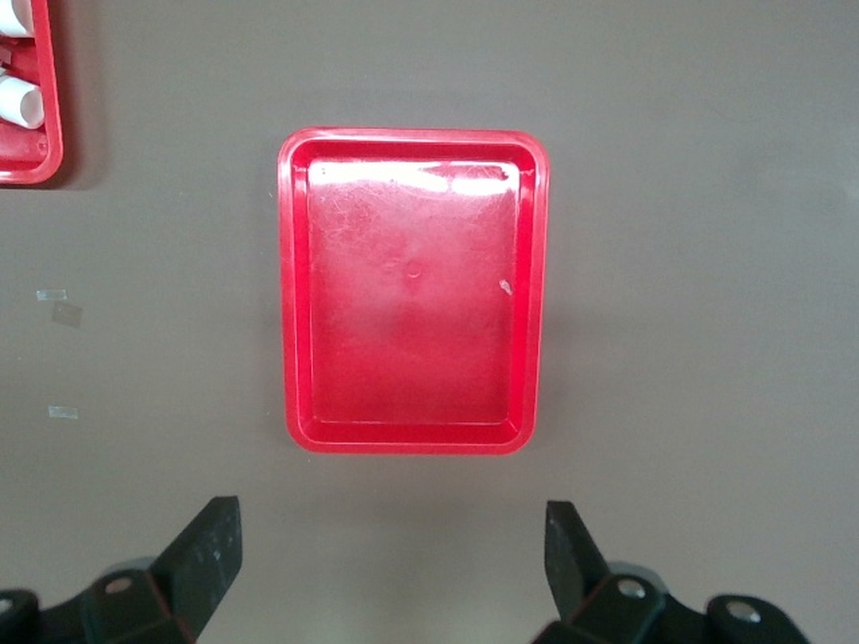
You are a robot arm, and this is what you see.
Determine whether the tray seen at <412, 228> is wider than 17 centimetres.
Yes

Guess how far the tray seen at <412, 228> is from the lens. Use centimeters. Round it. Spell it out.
Fifty-four centimetres

